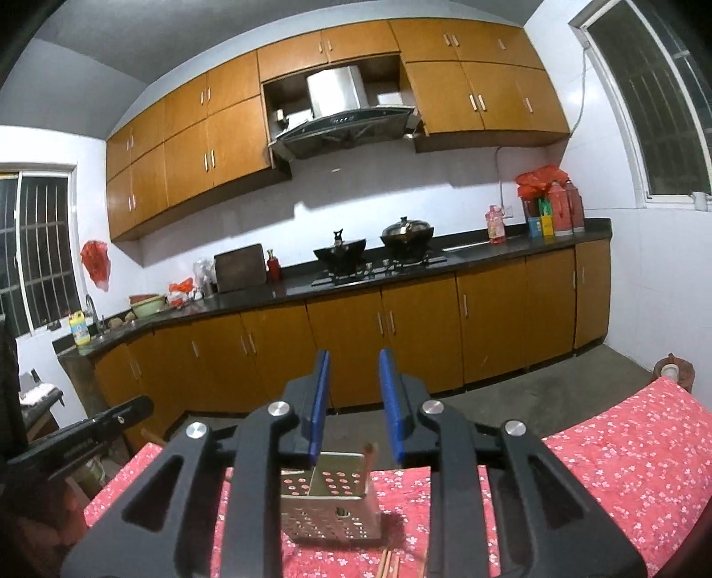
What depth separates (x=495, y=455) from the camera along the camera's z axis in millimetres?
63

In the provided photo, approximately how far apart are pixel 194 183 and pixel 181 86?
88.8cm

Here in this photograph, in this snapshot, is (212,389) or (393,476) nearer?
(393,476)

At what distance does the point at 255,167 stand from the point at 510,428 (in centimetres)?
169.0

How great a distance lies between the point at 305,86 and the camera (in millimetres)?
1489

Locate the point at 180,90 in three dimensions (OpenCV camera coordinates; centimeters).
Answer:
(-130.9, -150.0, 131.4)

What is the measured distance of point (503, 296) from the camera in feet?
4.251

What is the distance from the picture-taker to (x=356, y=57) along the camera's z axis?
1.256 metres

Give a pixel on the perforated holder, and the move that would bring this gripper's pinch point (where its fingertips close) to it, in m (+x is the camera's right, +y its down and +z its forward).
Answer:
(332,507), offset (-0.023, 0.178, 0.077)

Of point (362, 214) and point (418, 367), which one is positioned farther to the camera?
point (362, 214)

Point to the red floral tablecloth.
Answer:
(623, 449)

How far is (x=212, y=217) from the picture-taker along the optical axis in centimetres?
189.4

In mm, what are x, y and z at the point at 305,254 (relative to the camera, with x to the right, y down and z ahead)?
(-343, -253, 1891)

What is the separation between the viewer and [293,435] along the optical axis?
74 mm

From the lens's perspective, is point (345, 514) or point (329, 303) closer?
point (345, 514)

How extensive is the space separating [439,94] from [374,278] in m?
1.194

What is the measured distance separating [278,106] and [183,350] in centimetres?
182.4

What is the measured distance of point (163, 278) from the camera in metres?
2.021

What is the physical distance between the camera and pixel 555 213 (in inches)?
54.73
